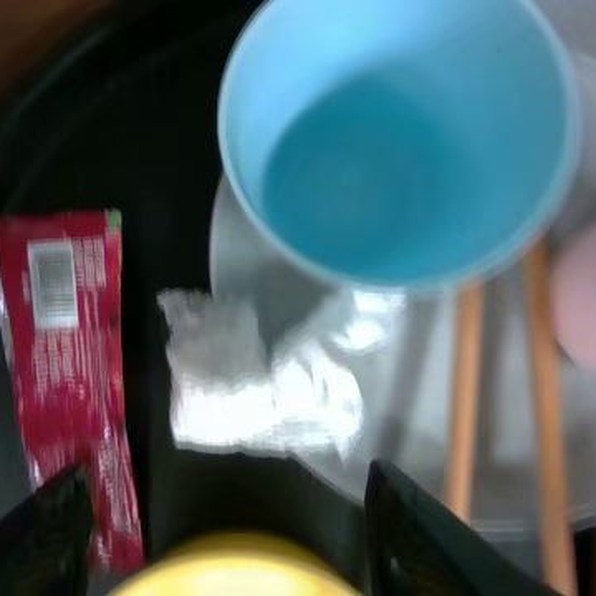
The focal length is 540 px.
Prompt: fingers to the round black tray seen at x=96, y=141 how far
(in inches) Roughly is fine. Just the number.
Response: 6

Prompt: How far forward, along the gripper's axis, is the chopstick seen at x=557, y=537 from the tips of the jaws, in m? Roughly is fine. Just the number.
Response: 0.05

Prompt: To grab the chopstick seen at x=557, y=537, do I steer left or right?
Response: right

